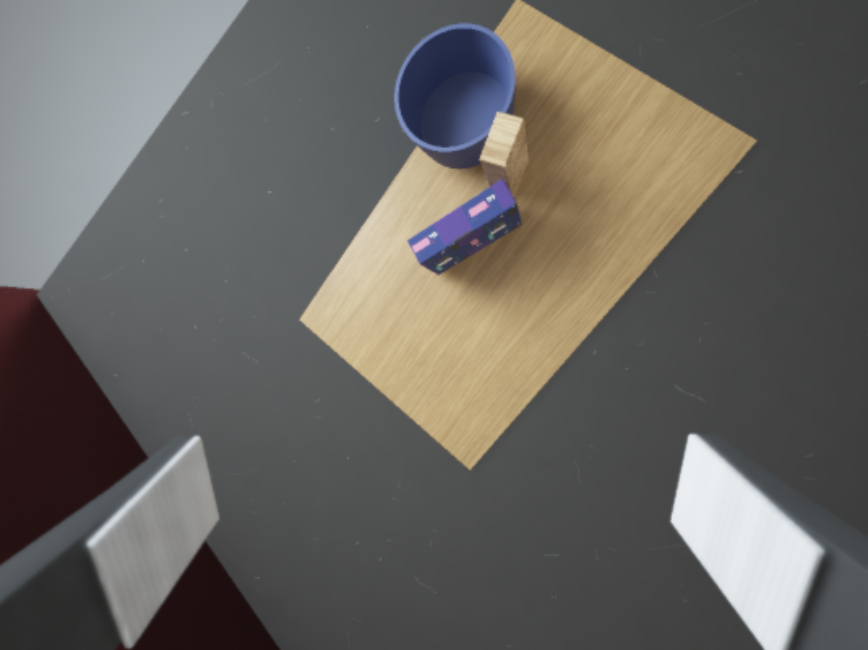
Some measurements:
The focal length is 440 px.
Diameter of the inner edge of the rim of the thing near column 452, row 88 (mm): 104mm
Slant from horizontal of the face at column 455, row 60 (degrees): 83 degrees
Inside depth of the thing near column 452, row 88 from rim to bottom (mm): 57mm
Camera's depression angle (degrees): 76 degrees
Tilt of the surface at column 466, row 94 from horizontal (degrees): 0 degrees
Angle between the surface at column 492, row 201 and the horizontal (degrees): 0 degrees
